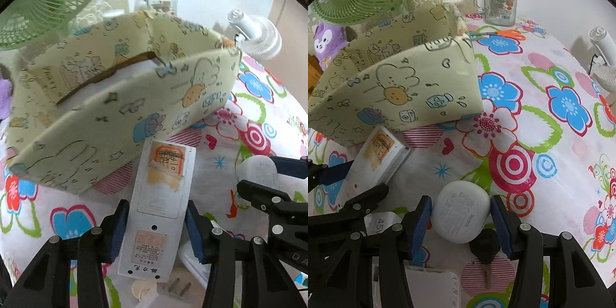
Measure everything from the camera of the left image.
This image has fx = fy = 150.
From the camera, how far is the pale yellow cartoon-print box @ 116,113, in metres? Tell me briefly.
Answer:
Estimated at 0.075 meters.
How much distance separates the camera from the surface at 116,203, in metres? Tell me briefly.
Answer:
Roughly 0.139 meters from the viewpoint.
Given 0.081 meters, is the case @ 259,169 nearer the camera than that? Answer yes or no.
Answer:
No.
